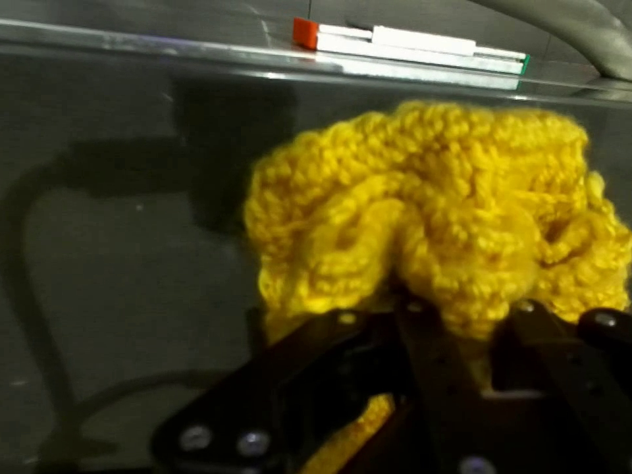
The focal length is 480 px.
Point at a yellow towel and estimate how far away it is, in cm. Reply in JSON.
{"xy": [440, 195], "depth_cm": 13.2}
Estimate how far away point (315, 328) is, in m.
0.116
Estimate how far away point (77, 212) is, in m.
0.129
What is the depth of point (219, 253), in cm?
14.9
